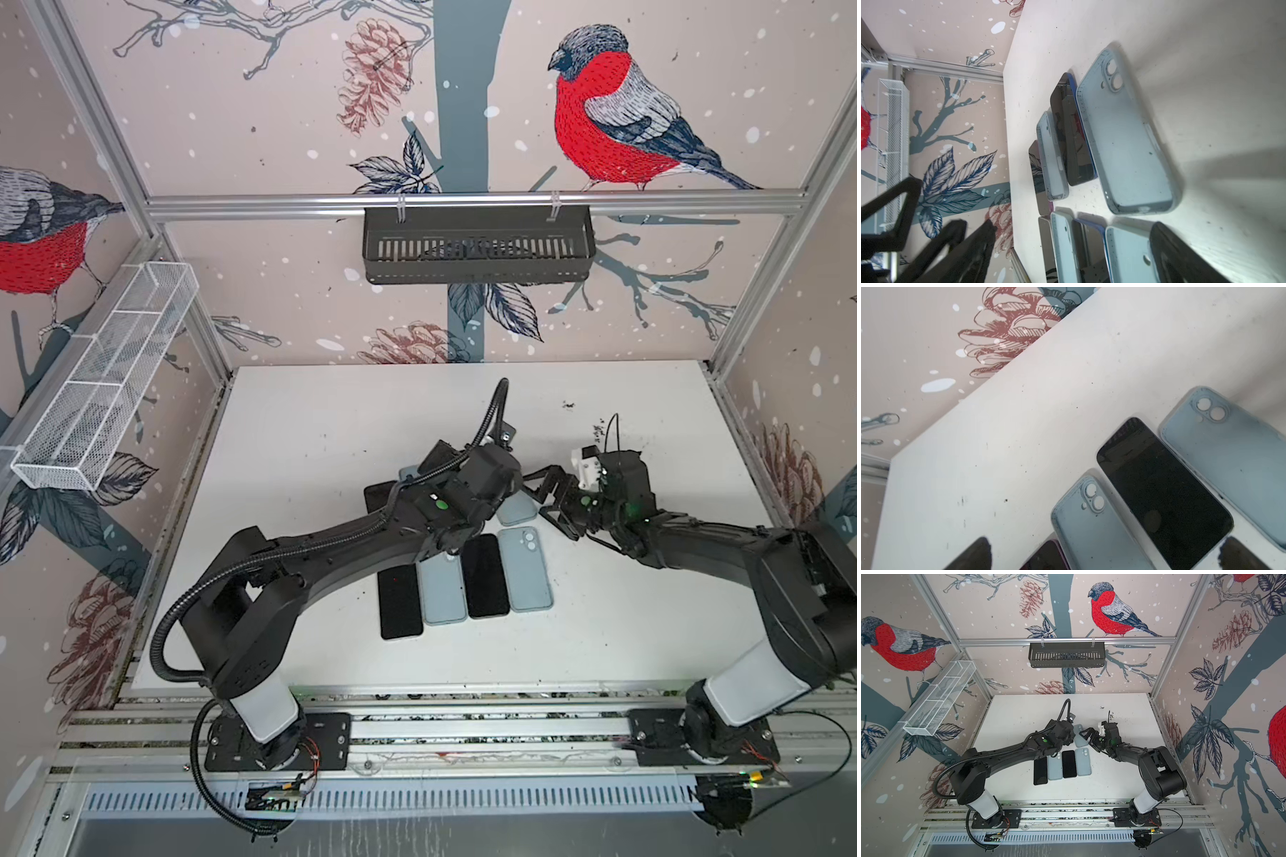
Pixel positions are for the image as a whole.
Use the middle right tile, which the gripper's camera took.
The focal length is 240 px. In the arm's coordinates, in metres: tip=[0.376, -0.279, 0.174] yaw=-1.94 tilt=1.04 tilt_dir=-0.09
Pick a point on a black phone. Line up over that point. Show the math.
Black phone: at (1165, 493)
Spot straight below the gripper: (1173, 554)
Error right in the image: about 0.000 m
Error up in the image: about 0.052 m
Image right, in the arm's axes = (cos(yaw), sin(yaw)) = (cos(-1.94), sin(-1.94)) = (-0.361, -0.933)
Image up, in the arm's axes = (-sin(yaw), cos(yaw)) = (0.933, -0.361)
Move = error right * image right + error up * image up = 0.000 * (-0.361, -0.933) + 0.052 * (0.933, -0.361) = (0.049, -0.019) m
New position = tip + move = (0.376, -0.279) + (0.049, -0.019) = (0.425, -0.298) m
Distance to move = sqrt(0.049^2 + (-0.019)^2) = 0.053 m
Lined up already (within 0.02 m)? 0.053 >= 0.02, so no
